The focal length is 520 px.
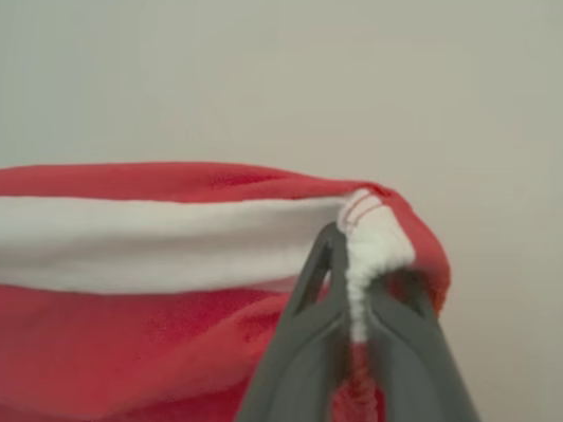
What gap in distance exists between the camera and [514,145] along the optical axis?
0.843 feet

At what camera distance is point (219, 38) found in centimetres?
38.5

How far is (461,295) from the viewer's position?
290 mm

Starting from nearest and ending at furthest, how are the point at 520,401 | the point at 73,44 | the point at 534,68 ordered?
the point at 534,68
the point at 520,401
the point at 73,44

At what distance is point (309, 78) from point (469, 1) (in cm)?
10.7

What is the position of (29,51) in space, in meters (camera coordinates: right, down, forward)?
(-0.211, -0.136, 0.490)

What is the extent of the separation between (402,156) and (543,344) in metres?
0.132

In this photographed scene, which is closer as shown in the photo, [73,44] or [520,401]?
[520,401]

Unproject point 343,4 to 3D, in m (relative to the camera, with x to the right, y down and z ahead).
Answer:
(0.038, -0.127, 0.322)

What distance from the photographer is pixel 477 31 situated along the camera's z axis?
0.262 metres

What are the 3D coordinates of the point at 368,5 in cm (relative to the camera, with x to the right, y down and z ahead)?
(5.3, -12.4, 31.1)

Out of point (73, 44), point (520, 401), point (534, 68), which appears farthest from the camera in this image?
point (73, 44)

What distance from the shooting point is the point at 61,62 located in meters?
0.473

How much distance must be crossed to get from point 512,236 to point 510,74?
0.086m

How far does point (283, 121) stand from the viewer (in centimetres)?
34.1

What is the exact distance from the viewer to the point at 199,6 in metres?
0.393

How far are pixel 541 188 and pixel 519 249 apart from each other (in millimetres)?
35

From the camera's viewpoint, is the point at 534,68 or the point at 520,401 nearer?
the point at 534,68

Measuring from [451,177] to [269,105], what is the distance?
0.440 ft

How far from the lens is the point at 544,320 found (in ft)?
0.866

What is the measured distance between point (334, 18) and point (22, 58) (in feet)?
0.999

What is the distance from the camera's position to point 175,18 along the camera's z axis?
0.406m
